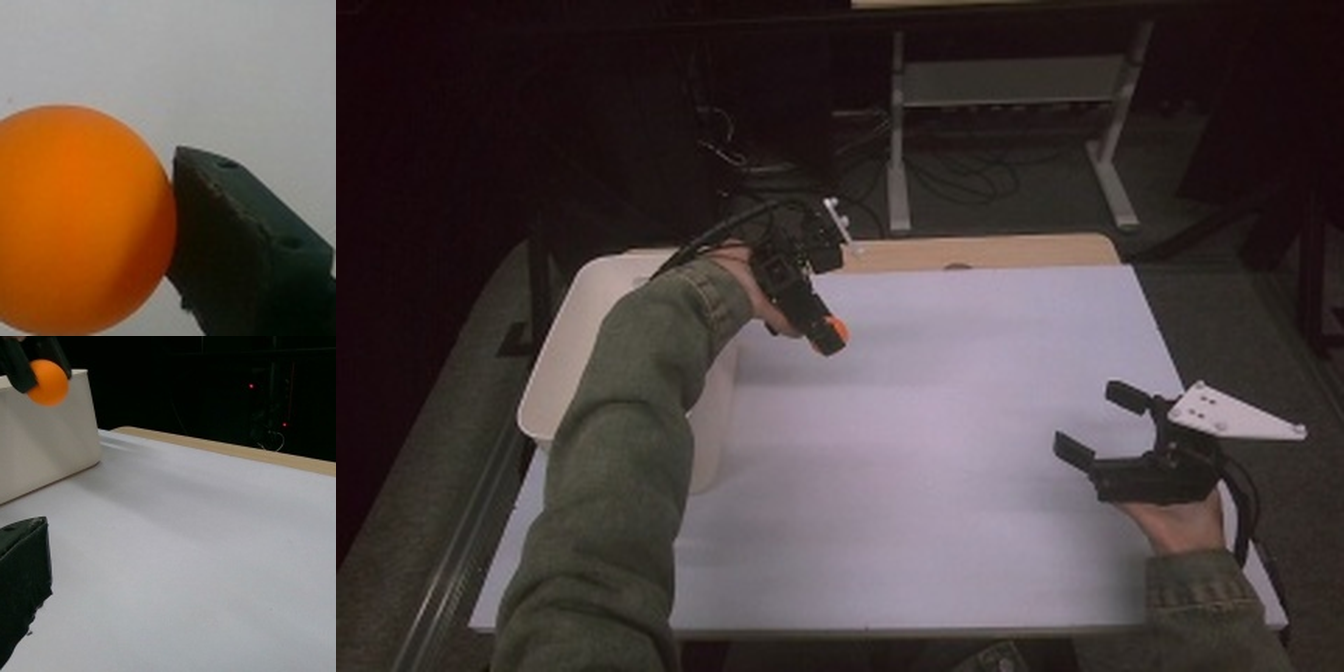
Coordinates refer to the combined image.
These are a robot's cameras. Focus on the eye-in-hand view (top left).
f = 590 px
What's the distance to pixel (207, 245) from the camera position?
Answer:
8.6 centimetres
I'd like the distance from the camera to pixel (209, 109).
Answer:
28.5 centimetres
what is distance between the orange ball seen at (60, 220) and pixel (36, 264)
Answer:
0.7 centimetres
